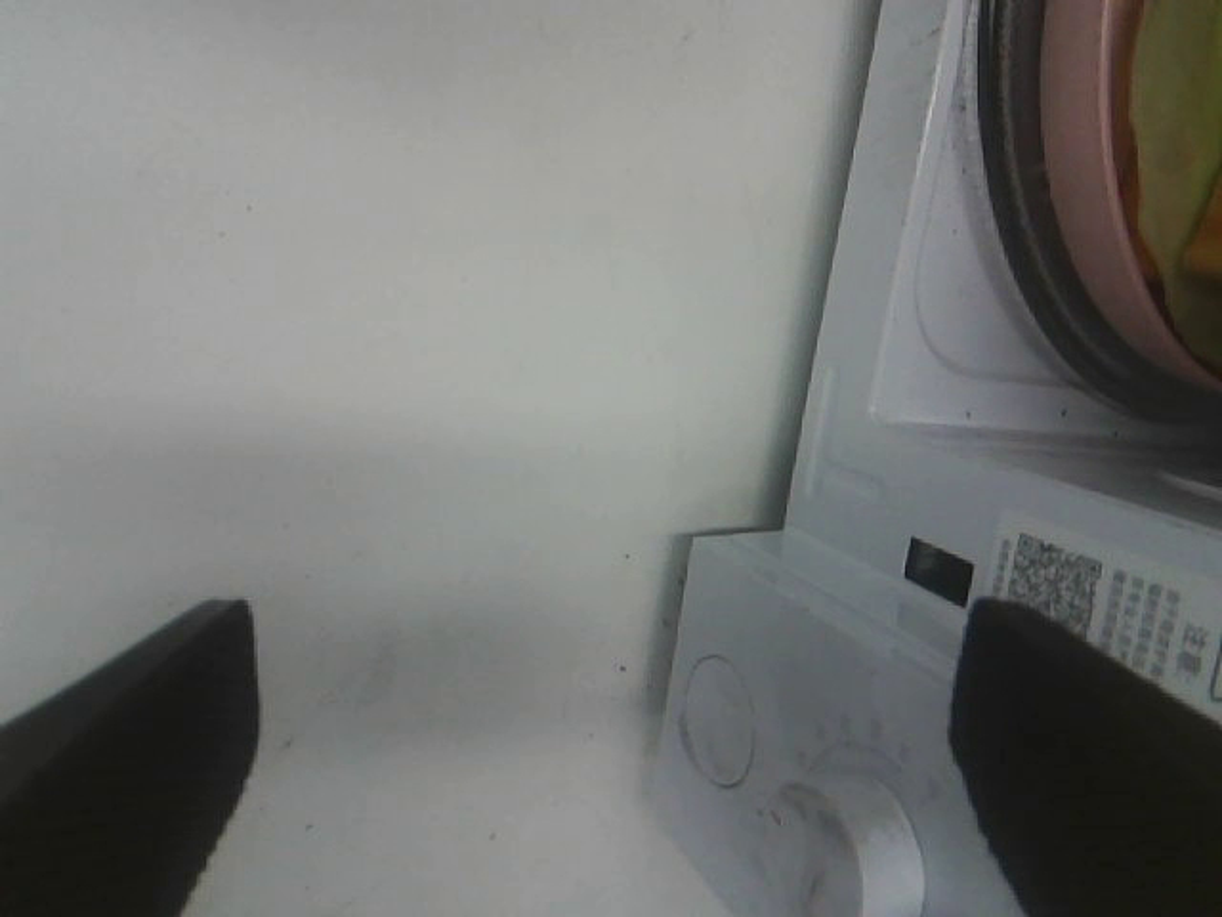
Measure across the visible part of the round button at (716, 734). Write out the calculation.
True size ≈ 3.6 cm
Opposite edges: (716, 658), (716, 784)
Apparent size = 784 - 658 = 126 px
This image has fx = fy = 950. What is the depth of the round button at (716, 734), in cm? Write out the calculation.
Distance from the camera = focal length * true size / apparent size = 950 * 3.6 / 126 = 27.1 cm
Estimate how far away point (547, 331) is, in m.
0.284
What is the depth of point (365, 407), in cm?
26.4
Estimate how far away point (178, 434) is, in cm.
24.4
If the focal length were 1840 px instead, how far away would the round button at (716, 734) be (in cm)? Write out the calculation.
Distance from the camera = focal length * true size / apparent size = 1840 * 3.6 / 126 = 52.6 cm
